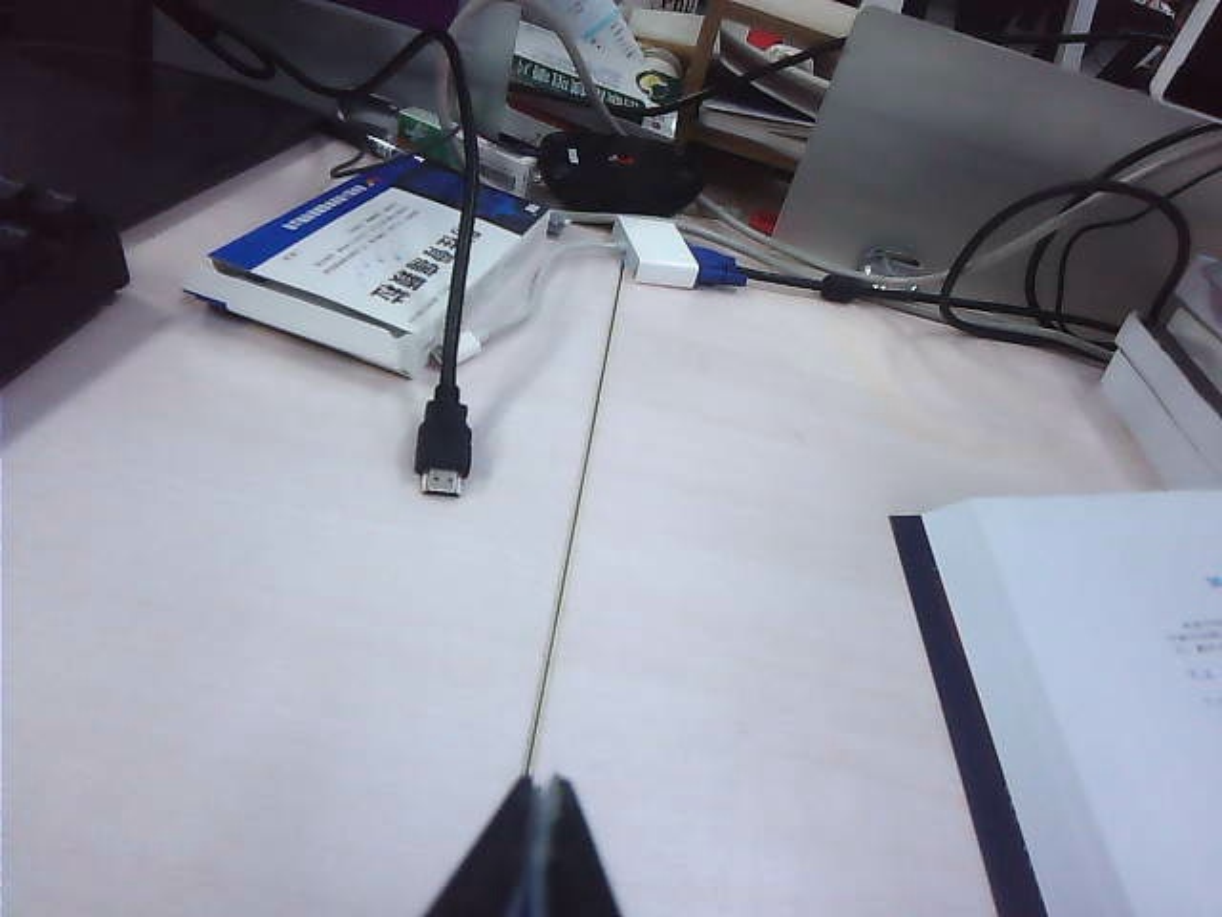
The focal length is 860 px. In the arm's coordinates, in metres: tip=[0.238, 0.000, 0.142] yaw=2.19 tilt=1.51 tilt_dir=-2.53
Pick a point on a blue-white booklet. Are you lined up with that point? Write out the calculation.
Blue-white booklet: pixel (373, 258)
Where the gripper would land, going straight down: below the image
Error right in the image ≈ -0.096 m
Error up in the image ≈ 0.325 m
Image right, in the arm's axes = (cos(yaw), sin(yaw)) = (cos(2.19), sin(2.19)) = (-0.580, 0.814)
Image up, in the arm's axes = (-sin(yaw), cos(yaw)) = (-0.814, -0.580)
Move = error right * image right + error up * image up = -0.096 * (-0.580, 0.814) + 0.325 * (-0.814, -0.580) = (-0.209, -0.267) m
New position = tip + move = (0.238, 0.000) + (-0.209, -0.267) = (0.029, -0.267) m
Length of the move = sqrt((-0.209)^2 + (-0.267)^2) = 0.339 m
Lined up (within 0.02 m)? 0.339 >= 0.02, so no
